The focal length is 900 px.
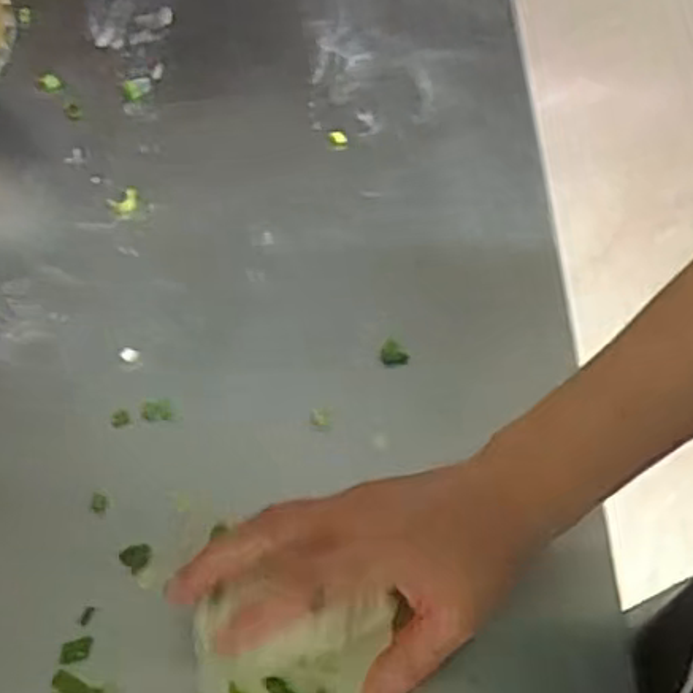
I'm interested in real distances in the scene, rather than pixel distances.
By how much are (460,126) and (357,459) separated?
0.25m

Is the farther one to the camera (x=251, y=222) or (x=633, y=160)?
(x=633, y=160)

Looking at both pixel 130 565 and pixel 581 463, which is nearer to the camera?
pixel 581 463

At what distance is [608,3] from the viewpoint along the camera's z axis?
1819mm

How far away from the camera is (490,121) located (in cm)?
62.1

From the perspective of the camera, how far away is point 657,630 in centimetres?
55.3

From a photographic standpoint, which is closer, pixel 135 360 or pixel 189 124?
pixel 135 360

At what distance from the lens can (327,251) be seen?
56.8 cm

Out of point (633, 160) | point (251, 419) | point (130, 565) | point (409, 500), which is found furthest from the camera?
point (633, 160)

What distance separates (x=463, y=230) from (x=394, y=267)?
0.05 metres

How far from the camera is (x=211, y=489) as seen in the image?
0.47 m

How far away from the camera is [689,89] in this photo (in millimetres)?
1784

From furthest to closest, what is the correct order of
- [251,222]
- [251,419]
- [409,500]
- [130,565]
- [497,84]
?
[497,84] → [251,222] → [251,419] → [130,565] → [409,500]

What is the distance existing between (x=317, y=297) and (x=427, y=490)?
0.19 m

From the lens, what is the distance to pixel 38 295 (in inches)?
20.62

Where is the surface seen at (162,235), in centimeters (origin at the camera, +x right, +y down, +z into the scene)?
(-11.3, -6.8, 55.3)

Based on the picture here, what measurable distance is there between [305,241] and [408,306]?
78 millimetres

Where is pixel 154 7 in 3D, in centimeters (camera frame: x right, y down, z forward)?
(-14.0, -24.5, 66.2)

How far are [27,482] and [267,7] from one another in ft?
1.29

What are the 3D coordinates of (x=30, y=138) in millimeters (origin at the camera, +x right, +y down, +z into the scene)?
(-211, -139, 598)

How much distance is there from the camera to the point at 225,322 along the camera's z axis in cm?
52.9

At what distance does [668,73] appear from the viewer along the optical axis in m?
1.79

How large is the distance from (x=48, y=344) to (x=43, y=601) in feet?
0.50
